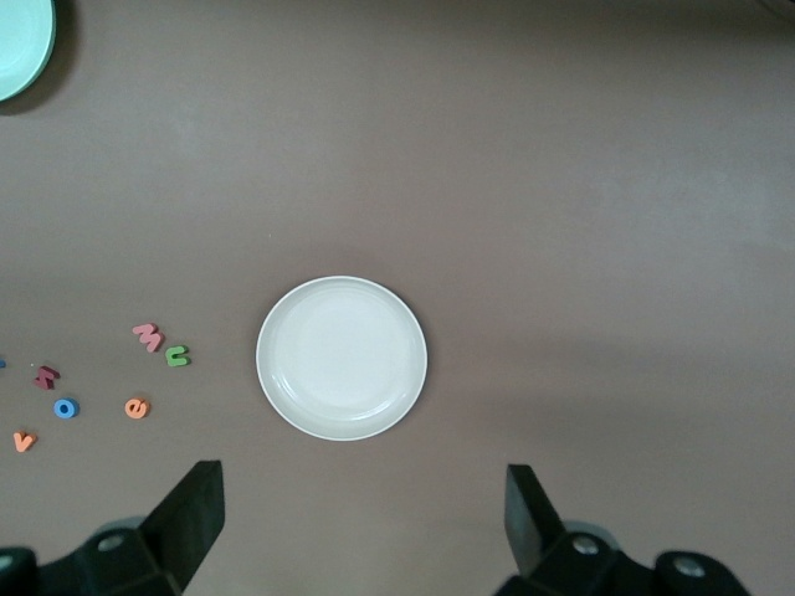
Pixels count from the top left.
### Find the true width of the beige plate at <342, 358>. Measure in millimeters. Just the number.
201

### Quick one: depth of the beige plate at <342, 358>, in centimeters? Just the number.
57.9

